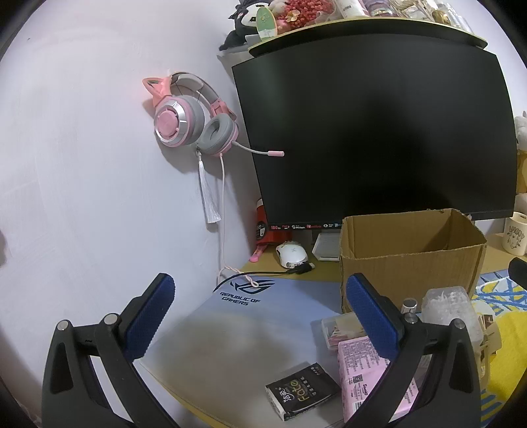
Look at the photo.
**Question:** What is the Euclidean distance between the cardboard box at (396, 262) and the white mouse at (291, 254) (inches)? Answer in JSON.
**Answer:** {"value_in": 10.6}

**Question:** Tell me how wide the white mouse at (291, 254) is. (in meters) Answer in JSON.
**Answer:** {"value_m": 0.060}

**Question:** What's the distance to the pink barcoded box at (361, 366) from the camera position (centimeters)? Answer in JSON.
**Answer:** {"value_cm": 13.6}

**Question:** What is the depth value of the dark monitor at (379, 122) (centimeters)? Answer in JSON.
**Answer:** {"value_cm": 27.5}

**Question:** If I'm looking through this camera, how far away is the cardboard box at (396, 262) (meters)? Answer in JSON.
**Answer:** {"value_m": 0.199}

